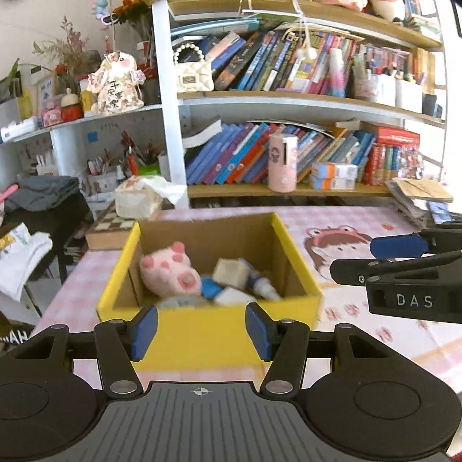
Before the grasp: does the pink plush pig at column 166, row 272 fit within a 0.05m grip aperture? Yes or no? No.
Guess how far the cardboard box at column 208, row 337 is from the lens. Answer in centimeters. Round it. Approximately 27cm.
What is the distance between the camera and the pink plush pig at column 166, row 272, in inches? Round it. Approximately 16in.
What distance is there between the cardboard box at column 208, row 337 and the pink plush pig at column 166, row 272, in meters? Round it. Approximately 0.15m.
